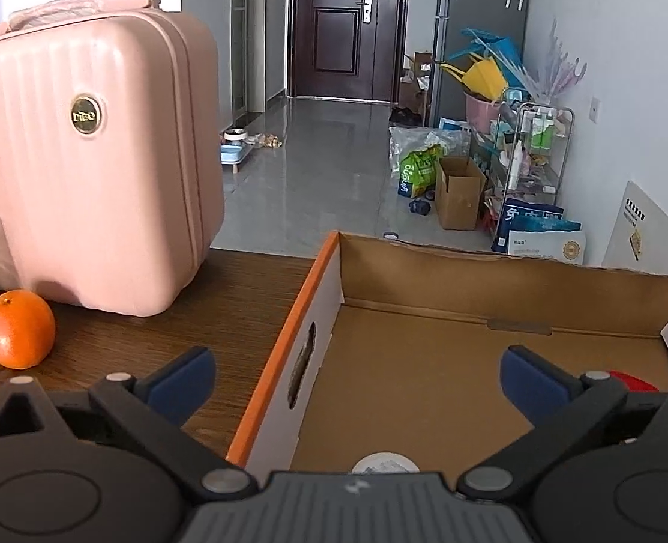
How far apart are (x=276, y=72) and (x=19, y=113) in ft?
13.54

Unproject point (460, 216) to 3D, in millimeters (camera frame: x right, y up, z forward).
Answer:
(586, 253, 2026)

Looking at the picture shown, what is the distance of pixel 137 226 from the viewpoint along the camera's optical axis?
0.929 feet

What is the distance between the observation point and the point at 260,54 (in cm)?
338.4

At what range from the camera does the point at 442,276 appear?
13.34 inches

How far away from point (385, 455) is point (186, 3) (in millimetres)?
2589

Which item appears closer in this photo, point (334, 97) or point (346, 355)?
point (346, 355)

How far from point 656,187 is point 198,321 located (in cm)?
119.2

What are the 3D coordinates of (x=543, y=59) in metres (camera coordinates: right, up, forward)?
(1.062, 1.071, 1.923)

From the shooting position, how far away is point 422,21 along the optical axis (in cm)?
373.5

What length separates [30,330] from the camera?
0.27m

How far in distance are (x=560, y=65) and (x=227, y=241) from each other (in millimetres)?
1721

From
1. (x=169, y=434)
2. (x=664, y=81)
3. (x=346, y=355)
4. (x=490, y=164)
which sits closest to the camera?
(x=169, y=434)

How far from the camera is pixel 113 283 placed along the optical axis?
0.31m

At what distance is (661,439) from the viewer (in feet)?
0.20

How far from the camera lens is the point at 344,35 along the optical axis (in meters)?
3.93

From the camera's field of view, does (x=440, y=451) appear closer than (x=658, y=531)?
No

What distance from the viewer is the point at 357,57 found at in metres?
4.04

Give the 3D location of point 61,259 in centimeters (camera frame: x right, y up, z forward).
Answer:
(-21.4, 0.6, 30.7)

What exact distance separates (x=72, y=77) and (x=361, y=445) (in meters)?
0.29

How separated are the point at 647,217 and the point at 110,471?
131.2 centimetres

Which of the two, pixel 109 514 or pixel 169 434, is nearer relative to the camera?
pixel 109 514

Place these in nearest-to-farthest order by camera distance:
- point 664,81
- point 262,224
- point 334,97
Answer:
point 664,81 < point 262,224 < point 334,97
